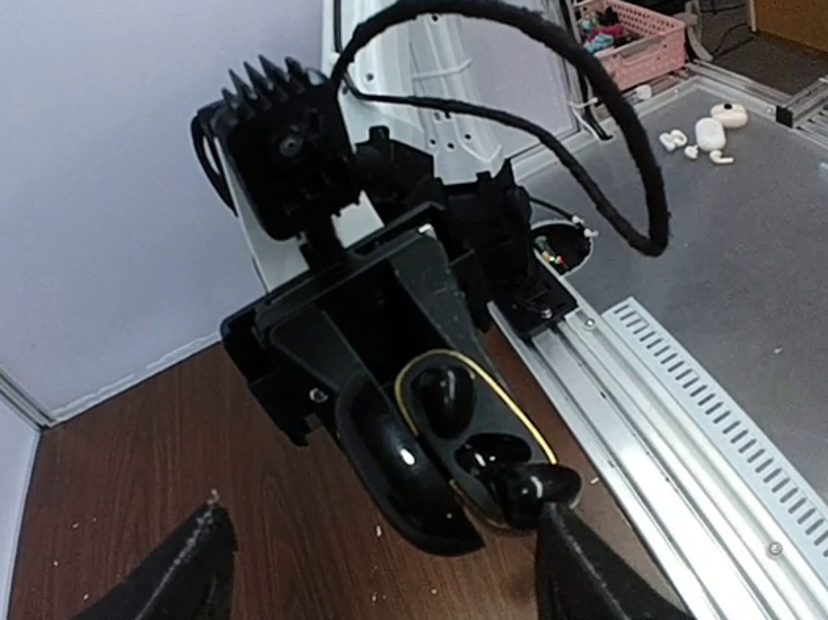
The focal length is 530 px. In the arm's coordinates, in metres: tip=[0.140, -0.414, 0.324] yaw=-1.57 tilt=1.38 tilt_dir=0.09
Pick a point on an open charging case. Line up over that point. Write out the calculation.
Open charging case: at (412, 479)
Where the gripper would land: (396, 544)
Error right in the picture ≈ 0.005 m
Error up in the picture ≈ 0.014 m
Picture right, in the arm's axes = (cos(yaw), sin(yaw)) = (cos(-1.57), sin(-1.57)) = (0.001, -1.000)
Picture up, in the arm's axes = (-sin(yaw), cos(yaw)) = (1.000, 0.001)
Move = error right × picture right + error up × picture up = 0.005 × (0.001, -1.000) + 0.014 × (1.000, 0.001) = (0.014, -0.005) m
Goal = tip + move = (0.140, -0.414) + (0.014, -0.005) = (0.154, -0.419) m
Length of the move = √(0.014² + (-0.005)²) = 0.015 m
Lined up already (within 0.02 m)? 0.015 < 0.02, so yes
